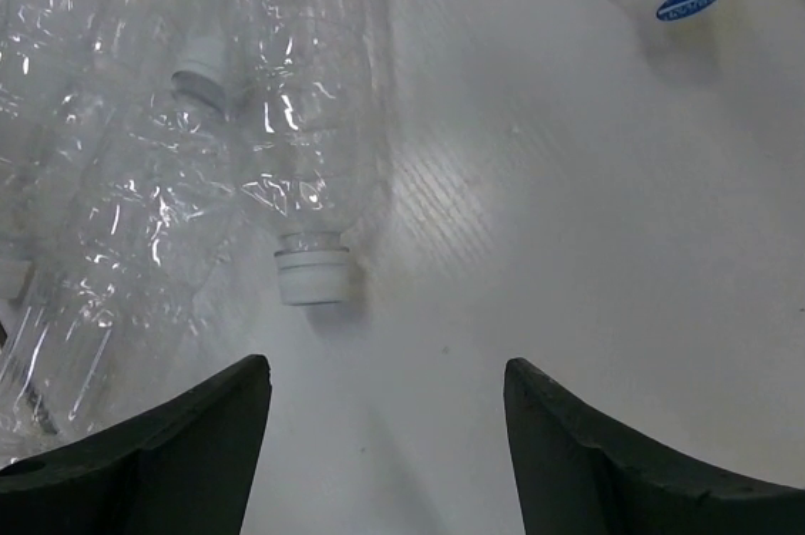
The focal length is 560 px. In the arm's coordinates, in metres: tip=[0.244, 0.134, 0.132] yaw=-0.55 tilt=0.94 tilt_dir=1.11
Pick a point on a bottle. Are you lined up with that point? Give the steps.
Bottle: pixel (110, 295)
Spot straight below the gripper: (423, 354)
Offset right in the picture ≈ -0.159 m
Offset up in the picture ≈ 0.028 m
Picture right, in the arm's axes = (cos(yaw), sin(yaw)) = (cos(-0.55), sin(-0.55)) = (0.853, -0.523)
Picture up, in the arm's axes = (-sin(yaw), cos(yaw)) = (0.523, 0.853)
Move = offset right × picture right + offset up × picture up = -0.159 × (0.853, -0.523) + 0.028 × (0.523, 0.853) = (-0.121, 0.107) m
Target = tip + move = (0.244, 0.134) + (-0.121, 0.107) = (0.123, 0.241) m
Distance to move = √((-0.121)² + 0.107²) = 0.162 m
Lined up (within 0.02 m)? 0.162 ≥ 0.02, so no
